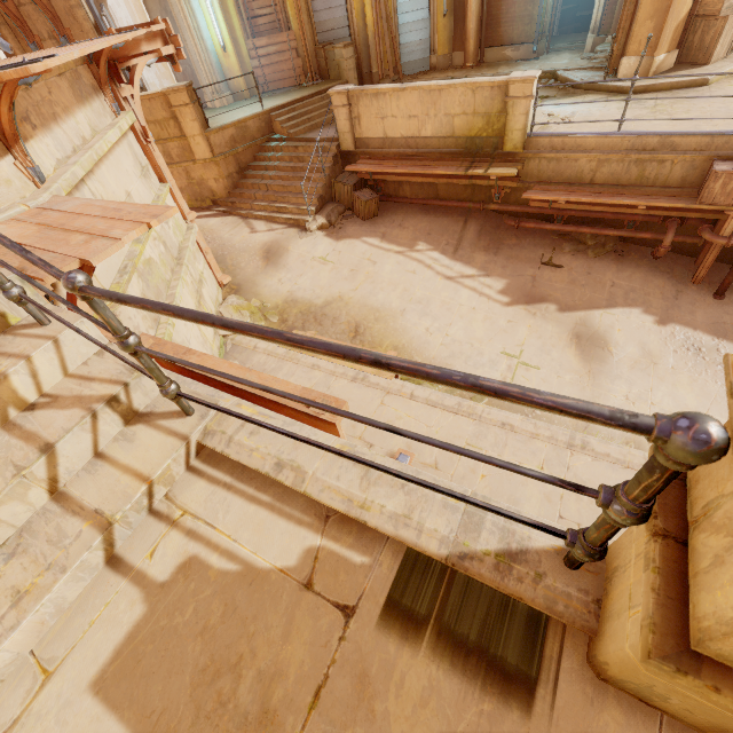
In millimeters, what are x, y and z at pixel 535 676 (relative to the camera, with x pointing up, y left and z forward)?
(-1115, -608, 1319)

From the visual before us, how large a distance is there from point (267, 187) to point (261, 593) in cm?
1245

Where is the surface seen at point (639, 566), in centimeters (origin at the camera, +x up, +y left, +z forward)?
(-60, -82, 110)

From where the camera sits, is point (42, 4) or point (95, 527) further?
point (42, 4)

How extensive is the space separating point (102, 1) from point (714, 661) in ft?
50.3

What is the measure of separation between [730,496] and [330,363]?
6.77 meters

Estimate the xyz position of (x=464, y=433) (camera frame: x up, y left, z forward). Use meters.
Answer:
(-1.08, -1.58, 5.90)

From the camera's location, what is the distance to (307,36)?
12891 mm

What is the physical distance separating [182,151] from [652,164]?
12.7m

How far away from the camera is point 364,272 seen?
31.9 feet

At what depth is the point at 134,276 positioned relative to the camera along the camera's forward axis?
5418 mm

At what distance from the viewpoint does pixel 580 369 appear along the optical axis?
7.71 meters

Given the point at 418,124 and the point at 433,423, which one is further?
the point at 418,124

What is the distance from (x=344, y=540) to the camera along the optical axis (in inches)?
68.4

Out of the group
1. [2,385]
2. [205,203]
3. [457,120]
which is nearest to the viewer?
[2,385]

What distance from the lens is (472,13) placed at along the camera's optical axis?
494 inches

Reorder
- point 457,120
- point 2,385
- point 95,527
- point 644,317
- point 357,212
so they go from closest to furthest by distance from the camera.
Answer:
point 95,527 → point 2,385 → point 644,317 → point 457,120 → point 357,212

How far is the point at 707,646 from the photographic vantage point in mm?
709

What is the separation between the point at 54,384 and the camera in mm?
2273

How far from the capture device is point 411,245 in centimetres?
1017

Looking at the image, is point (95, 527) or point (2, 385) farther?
point (2, 385)

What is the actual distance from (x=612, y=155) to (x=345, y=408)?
9.53 meters

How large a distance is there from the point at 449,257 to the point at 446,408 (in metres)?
5.28
